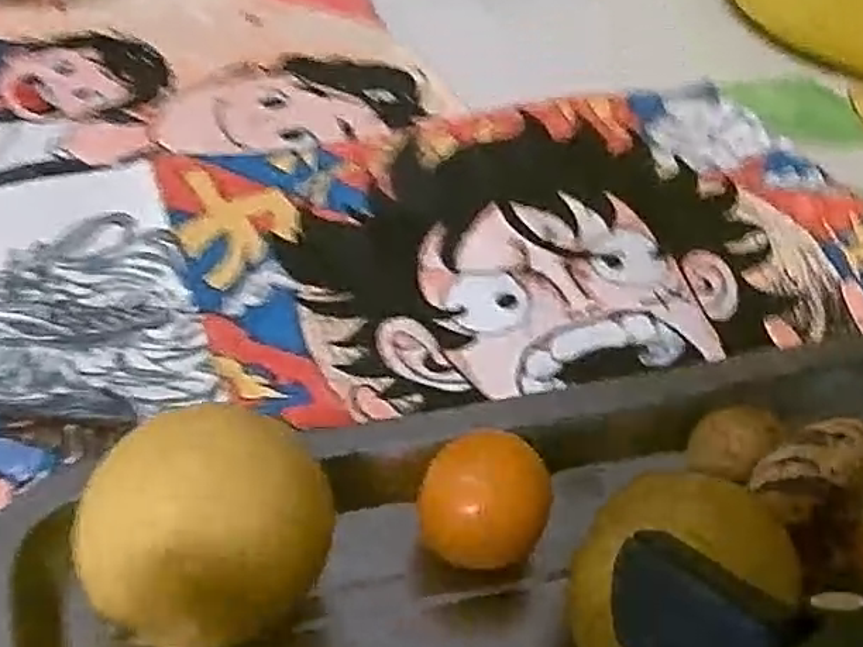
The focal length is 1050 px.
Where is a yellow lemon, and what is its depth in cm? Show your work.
Pixel: (202, 529)
Edge pixels: (84, 489), (322, 574)
Size in the image = √((322 − 84)² + (574 − 489)²) = 253 px
Physical size ≈ 5.6 cm
Distance = focal length × physical size ÷ size in the image = 1050 × 5.6 ÷ 253 = 23.2 cm
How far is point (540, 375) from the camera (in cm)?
31.7
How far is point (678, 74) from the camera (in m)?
0.47
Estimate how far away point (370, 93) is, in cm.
45.2
